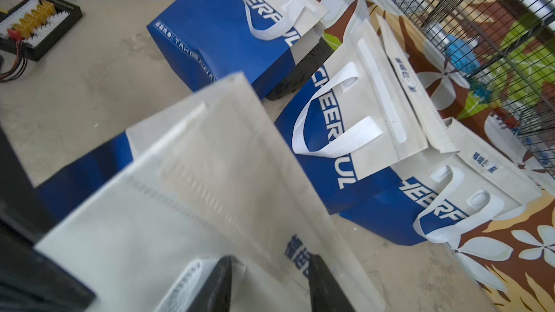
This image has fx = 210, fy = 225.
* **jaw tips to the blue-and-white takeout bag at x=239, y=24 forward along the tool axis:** 13.9 in
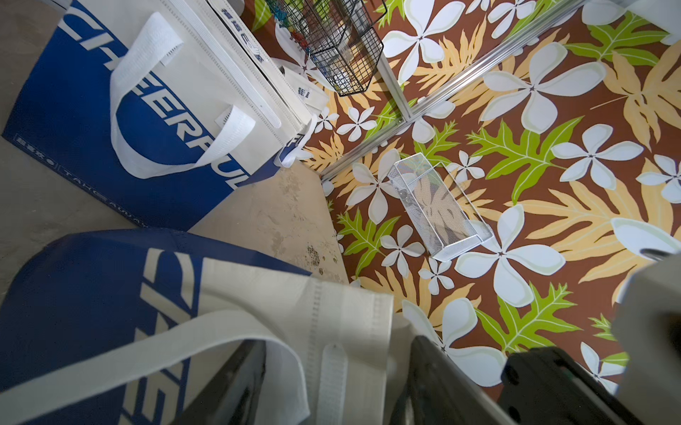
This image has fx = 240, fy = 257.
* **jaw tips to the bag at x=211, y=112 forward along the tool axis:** 8.0 in
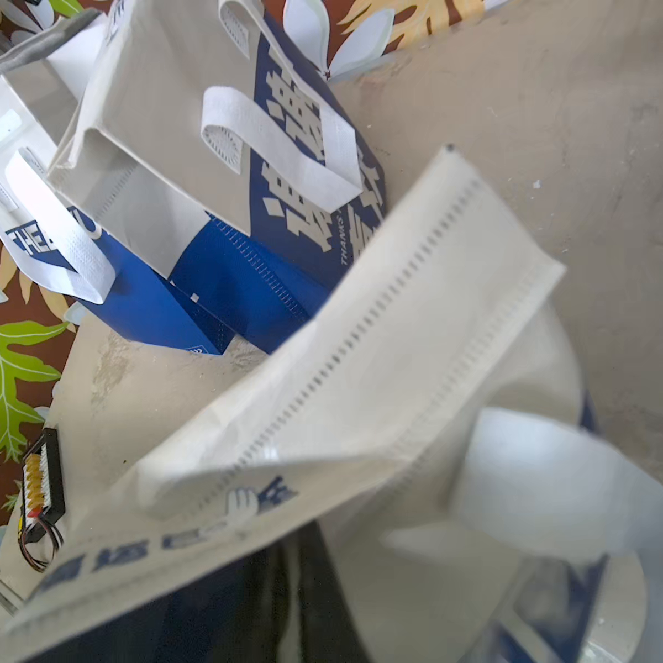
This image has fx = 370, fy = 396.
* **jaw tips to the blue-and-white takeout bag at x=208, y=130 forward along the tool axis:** 5.8 in
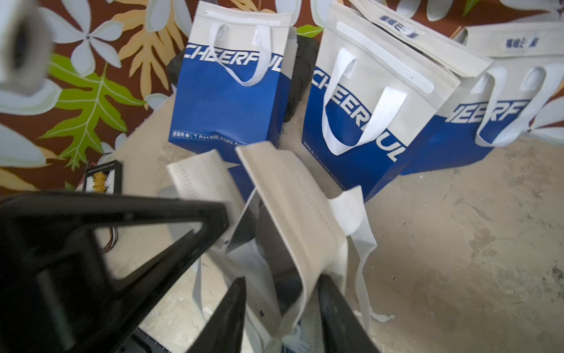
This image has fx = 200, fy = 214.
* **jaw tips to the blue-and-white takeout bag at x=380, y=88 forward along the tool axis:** 8.4 in
